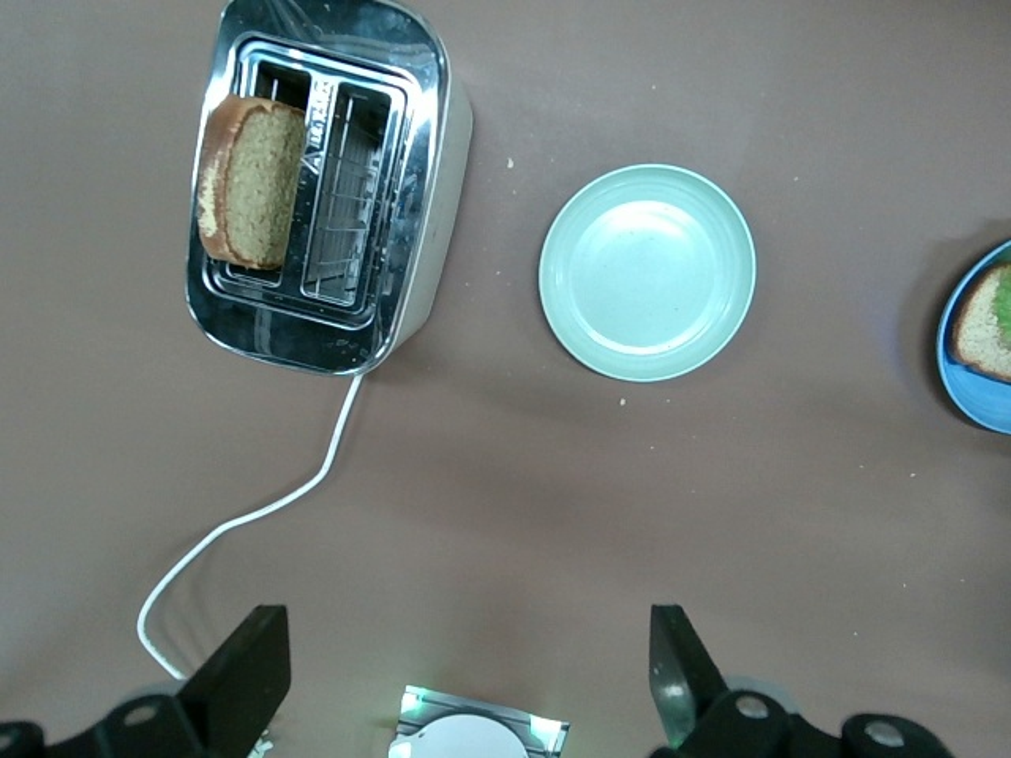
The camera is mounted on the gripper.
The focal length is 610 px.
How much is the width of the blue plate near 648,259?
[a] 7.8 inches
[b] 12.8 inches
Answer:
a
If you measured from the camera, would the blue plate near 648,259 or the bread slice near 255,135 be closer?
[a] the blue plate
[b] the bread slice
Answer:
b
